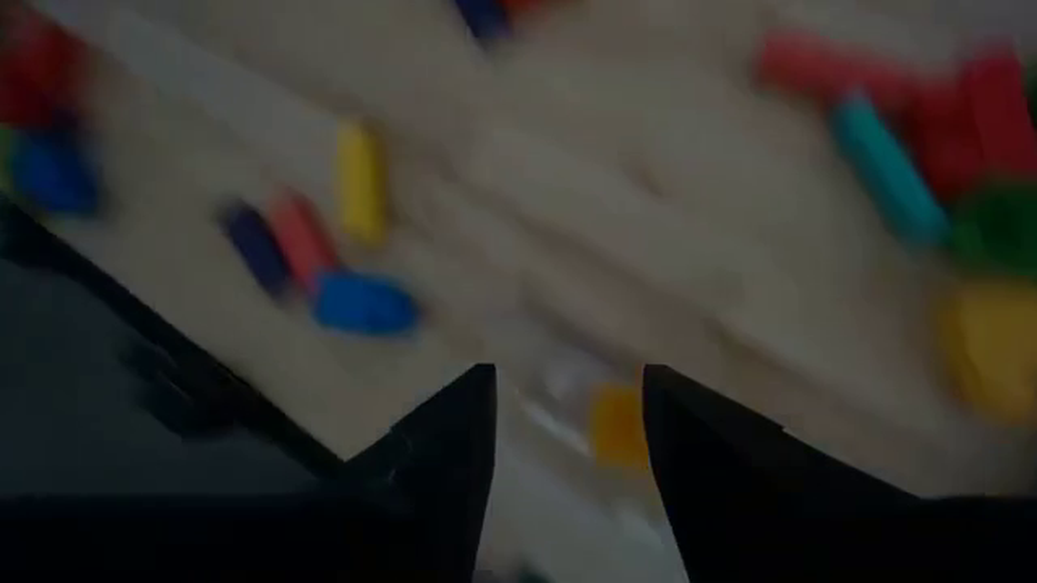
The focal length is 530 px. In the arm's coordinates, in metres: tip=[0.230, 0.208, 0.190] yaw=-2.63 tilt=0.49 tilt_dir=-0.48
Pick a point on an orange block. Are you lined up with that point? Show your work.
Orange block: pixel (618, 425)
Going straight down, the gripper lands at: (641, 343)
Error right in the picture ≈ -0.009 m
Error up in the picture ≈ -0.039 m
Picture right, in the arm's axes = (cos(yaw), sin(yaw)) = (cos(-2.63), sin(-2.63)) = (-0.872, -0.490)
Picture up, in the arm's axes = (-sin(yaw), cos(yaw)) = (0.490, -0.872)
Move = error right × picture right + error up × picture up = -0.009 × (-0.872, -0.490) + (-0.039) × (0.490, -0.872) = (-0.011, 0.038) m
New position = tip + move = (0.230, 0.208) + (-0.011, 0.038) = (0.219, 0.246) m
Length of the move = √((-0.011)² + 0.038²) = 0.040 m
Lined up (within 0.02 m)? 0.040 ≥ 0.02, so no
